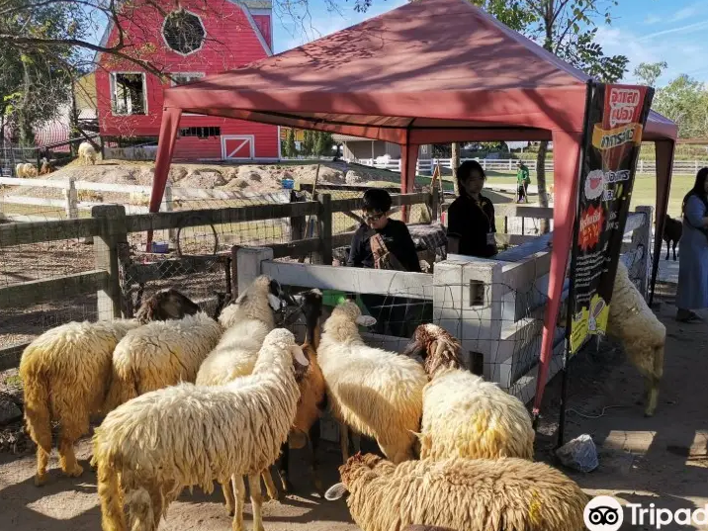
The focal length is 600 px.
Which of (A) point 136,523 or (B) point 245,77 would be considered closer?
(A) point 136,523

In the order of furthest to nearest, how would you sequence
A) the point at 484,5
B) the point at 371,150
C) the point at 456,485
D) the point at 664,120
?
1. the point at 371,150
2. the point at 484,5
3. the point at 664,120
4. the point at 456,485

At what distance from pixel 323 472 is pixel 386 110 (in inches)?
108

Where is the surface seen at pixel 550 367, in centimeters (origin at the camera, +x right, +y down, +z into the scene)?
(165, 86, 502)

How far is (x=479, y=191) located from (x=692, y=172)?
161 ft

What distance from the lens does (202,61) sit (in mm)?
8482

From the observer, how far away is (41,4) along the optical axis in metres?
6.69

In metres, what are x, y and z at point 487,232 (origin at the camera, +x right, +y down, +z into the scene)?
(1.29, -0.31, 5.74)

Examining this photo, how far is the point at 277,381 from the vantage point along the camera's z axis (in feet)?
11.5

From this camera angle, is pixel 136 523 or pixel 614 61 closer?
pixel 136 523

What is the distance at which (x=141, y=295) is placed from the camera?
517cm

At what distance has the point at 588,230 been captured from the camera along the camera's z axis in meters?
4.25

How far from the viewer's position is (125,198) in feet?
58.1

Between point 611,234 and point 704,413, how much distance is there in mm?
2058

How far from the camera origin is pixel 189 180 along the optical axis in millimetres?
21150

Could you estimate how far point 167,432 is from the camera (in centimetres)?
297

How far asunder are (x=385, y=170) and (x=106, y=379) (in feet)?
90.6

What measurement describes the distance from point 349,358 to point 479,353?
0.90m

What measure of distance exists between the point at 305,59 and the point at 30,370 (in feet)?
12.1

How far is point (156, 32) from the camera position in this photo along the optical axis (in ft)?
38.5

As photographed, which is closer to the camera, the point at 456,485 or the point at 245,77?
the point at 456,485

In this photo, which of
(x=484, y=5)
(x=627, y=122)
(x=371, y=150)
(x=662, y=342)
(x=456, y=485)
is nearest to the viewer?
(x=456, y=485)

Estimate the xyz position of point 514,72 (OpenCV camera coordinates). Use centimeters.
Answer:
(123, -148, 457)
